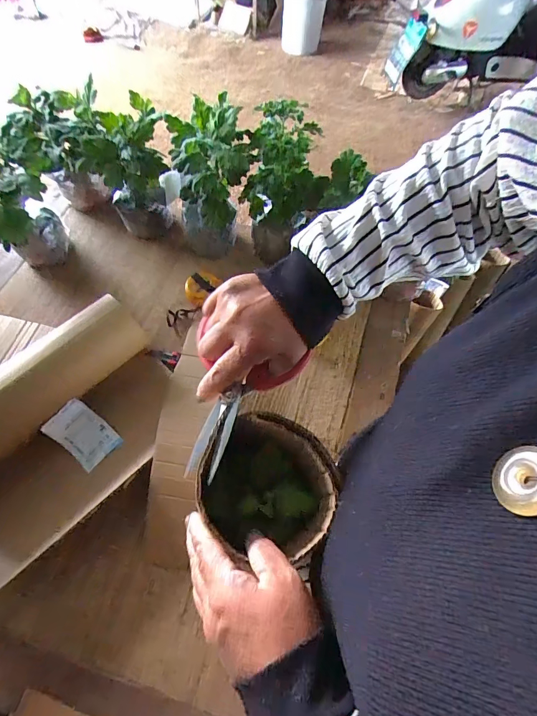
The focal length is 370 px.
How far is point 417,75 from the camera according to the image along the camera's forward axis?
2.09 m

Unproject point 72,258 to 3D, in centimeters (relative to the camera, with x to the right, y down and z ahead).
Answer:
(-42.9, -21.8, 80.8)

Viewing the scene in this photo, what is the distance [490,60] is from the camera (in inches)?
78.82

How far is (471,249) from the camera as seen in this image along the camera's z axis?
0.33m

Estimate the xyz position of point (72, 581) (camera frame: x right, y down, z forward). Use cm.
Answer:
(-30.8, 35.2, 57.9)

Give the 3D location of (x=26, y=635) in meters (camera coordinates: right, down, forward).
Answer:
(-0.355, 0.408, 0.540)

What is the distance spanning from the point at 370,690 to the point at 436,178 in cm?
34.8

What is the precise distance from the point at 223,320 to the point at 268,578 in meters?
0.20

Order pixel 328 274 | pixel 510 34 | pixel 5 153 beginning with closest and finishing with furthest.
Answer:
pixel 328 274 < pixel 5 153 < pixel 510 34

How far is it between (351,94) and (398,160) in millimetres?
621

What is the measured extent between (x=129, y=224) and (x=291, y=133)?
430 mm

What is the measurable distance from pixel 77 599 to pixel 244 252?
2.288ft

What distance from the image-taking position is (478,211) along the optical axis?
30.4cm

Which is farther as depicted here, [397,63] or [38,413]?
[397,63]

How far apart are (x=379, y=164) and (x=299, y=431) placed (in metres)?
2.10

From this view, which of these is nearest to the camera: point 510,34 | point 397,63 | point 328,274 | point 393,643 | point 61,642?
point 393,643

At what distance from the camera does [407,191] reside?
30.7cm

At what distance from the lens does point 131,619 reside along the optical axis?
22.22 inches

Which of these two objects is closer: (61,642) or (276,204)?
(61,642)

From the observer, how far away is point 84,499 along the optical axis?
61.4 cm

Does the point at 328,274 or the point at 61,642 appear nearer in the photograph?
the point at 328,274

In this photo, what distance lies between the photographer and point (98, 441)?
0.65 m

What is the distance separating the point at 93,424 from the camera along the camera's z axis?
0.65m
